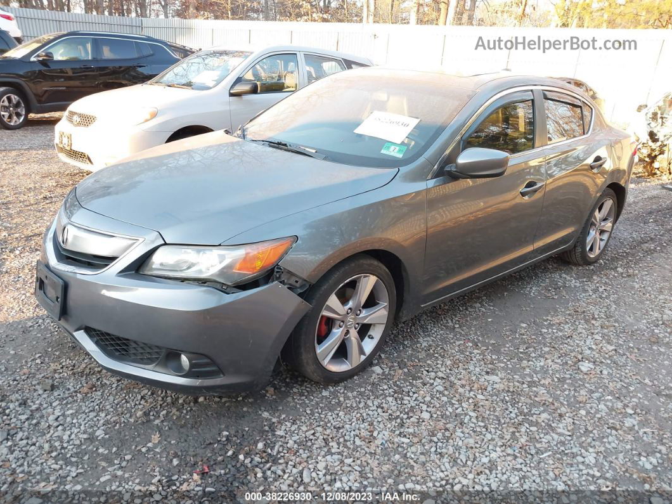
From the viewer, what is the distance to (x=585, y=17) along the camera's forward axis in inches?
870

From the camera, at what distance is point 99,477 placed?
2.31m

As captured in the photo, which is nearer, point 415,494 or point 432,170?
point 415,494

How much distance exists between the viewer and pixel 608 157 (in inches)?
183

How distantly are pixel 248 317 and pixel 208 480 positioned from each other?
713 mm

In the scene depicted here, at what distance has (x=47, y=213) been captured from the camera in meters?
5.36

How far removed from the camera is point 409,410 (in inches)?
115

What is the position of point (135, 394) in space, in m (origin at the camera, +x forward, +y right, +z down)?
(2.83, -1.05, 0.74)

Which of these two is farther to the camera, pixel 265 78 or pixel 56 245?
pixel 265 78

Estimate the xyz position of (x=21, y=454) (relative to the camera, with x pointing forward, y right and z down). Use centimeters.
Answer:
(240, -139, 89)

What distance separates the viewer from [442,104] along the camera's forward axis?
3488 mm

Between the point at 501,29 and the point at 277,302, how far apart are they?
17.5 metres

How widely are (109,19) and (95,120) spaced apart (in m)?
18.8

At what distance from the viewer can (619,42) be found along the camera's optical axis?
51.5 ft

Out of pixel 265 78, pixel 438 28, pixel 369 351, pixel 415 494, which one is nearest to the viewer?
pixel 415 494

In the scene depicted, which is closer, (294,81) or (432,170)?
(432,170)

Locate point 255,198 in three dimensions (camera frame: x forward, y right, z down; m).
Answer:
(2.70, -0.40, -0.26)

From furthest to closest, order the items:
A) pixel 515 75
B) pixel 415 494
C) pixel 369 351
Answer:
pixel 515 75, pixel 369 351, pixel 415 494

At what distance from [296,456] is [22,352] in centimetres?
175

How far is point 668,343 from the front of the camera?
383cm

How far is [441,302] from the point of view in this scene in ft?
11.5

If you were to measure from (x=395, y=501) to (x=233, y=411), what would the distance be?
92 centimetres

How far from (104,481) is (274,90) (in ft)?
17.5
